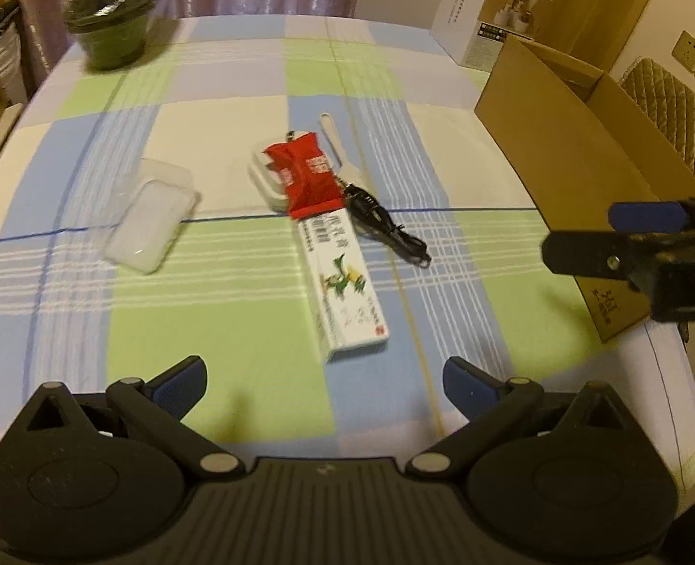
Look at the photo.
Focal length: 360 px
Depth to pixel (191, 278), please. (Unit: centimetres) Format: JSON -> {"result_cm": 24.5}
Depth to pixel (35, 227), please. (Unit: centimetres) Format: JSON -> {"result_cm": 23.0}
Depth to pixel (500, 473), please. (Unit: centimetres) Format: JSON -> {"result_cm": 5.6}
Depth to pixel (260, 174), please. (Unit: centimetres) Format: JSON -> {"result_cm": 28.3}
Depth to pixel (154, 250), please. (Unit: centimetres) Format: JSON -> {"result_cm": 24.9}
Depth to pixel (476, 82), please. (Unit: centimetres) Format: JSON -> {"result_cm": 48.4}
